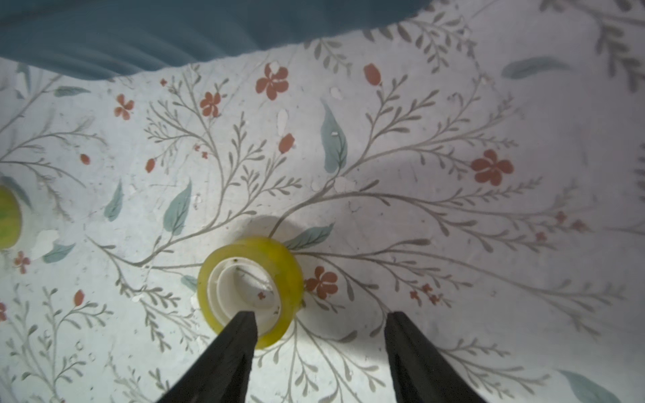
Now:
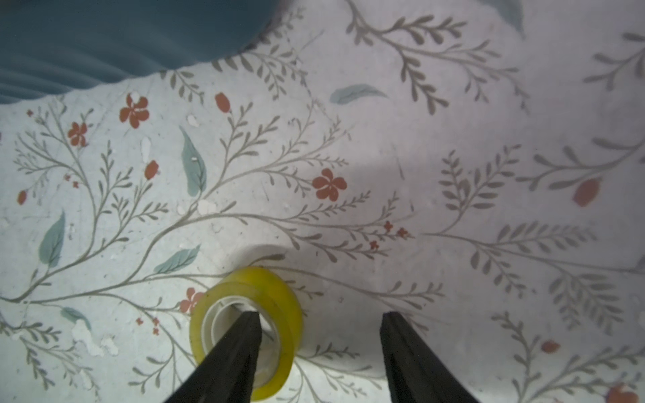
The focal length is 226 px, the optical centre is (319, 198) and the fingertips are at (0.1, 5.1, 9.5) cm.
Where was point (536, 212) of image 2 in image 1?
out of view
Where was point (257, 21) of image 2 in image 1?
out of view
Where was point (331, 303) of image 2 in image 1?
[481, 296]
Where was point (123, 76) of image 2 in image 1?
[264, 46]
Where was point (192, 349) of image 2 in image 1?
[316, 329]
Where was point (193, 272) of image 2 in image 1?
[324, 250]
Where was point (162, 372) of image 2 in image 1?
[281, 349]
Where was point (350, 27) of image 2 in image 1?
out of view
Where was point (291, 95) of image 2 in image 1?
[455, 68]
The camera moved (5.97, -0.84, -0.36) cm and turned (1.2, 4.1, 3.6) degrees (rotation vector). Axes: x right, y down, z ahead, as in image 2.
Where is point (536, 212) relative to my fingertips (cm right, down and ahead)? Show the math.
In image 1: out of view, so can't triangulate
Estimated depth ≈ 9.2 cm
Right of the camera = (x - centre x) × depth / focal length = (536 - 319) × 9.2 / 226 = 8.8 cm
Down from the camera = (y - centre y) × depth / focal length = (212 - 198) × 9.2 / 226 = 0.6 cm
Offset = (right, down, depth) - fingertips = (8.8, 0.6, 9.2) - (0.1, 5.1, 9.5) = (8.7, -4.5, -0.3) cm
Is that point where the fingertips would close? no
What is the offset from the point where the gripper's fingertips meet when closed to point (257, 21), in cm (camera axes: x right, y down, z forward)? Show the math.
In image 1: out of view, so can't triangulate
Estimated depth ≈ 9.2 cm
Right of the camera ≈ -2.5 cm
Down from the camera ≈ -6.7 cm
Offset = (right, down, depth) - fingertips = (-2.5, -6.7, 9.2) - (0.1, 5.1, 9.5) = (-2.6, -11.8, -0.3) cm
Is that point where the fingertips would close? no
